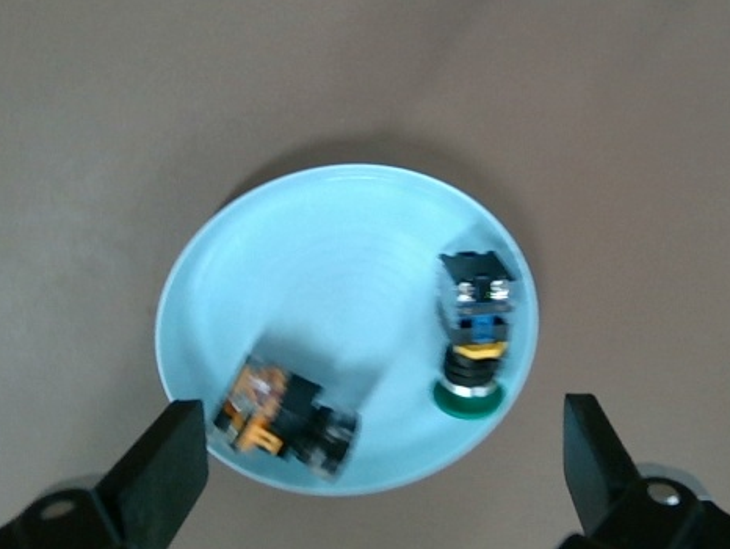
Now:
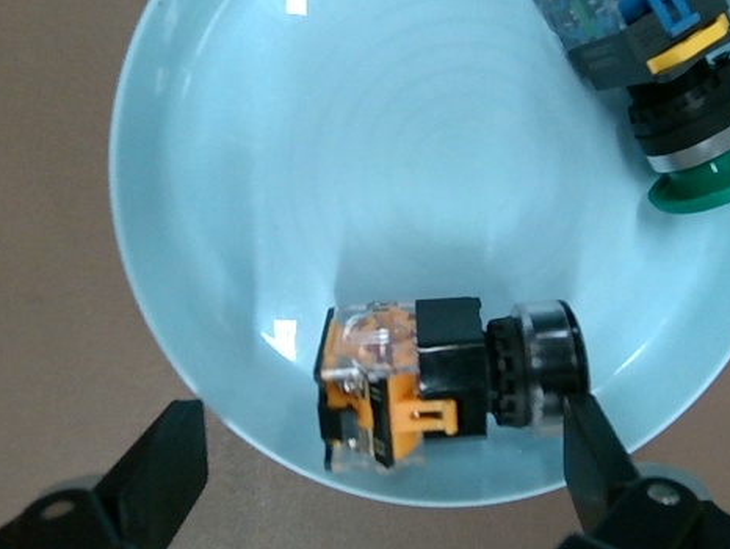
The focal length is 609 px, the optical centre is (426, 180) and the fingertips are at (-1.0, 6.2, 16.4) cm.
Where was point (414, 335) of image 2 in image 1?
[281, 397]
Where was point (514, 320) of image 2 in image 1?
[330, 412]
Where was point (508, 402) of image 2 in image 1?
[307, 452]
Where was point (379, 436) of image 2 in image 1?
[238, 437]
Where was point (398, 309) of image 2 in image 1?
[281, 374]
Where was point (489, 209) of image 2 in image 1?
[351, 345]
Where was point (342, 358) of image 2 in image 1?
[241, 391]
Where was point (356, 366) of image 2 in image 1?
[246, 400]
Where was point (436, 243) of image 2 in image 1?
[316, 345]
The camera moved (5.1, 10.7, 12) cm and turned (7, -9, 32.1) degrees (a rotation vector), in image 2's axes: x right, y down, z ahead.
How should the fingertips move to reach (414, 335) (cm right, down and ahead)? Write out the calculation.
Match in image 1: (281, 397)
Lens distortion: small
Corrected for the turn = (281, 397) rotated by (-7, 9, -32.1) degrees = (533, 500)
Shift in y = 500 - 335 = 165 px
Pixels from centre = 500 - 180 = 320 px
Depth = (focal length × move down - pixels from centre × move ahead) / shift = (609 × 10.7 - 320 × 12) / 165 = (6516.3 - 3840) / 165 = 2676.3 / 165 = 16.2 cm
Right of the camera = (x - centre x) × depth / focal length = (414 - 426) × 16.2 / 609 = -0.3 cm
Down from the camera = (y - centre y) × depth / focal length = (335 - 180) × 16.2 / 609 = 4.1 cm
From the fingertips = (right, down, depth) - fingertips = (-0.3, 4.1, 16.2) - (-1.0, 6.2, 16.4) = (0.7, -2.1, -0.2) cm
If I closed now, would that point be between the fingertips? no
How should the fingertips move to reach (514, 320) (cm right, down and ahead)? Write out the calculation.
Match in image 1: (330, 412)
Lens distortion: small
Corrected for the turn = (330, 412) rotated by (-7, 9, -32.1) degrees = (586, 490)
Shift in y = 490 - 320 = 170 px
Pixels from centre = 490 - 180 = 310 px
Depth = (focal length × move down - pixels from centre × move ahead) / shift = (609 × 10.7 - 310 × 12) / 170 = (6516.3 - 3720) / 170 = 2796.3 / 170 = 16.4 cm
Right of the camera = (x - centre x) × depth / focal length = (514 - 426) × 16.4 / 609 = 2.4 cm
Down from the camera = (y - centre y) × depth / focal length = (320 - 180) × 16.4 / 609 = 3.8 cm
From the fingertips = (right, down, depth) - fingertips = (2.4, 3.8, 16.4) - (-1.0, 6.2, 16.4) = (3.4, -2.4, 0.0) cm
If I closed now, would that point be between the fingertips? no
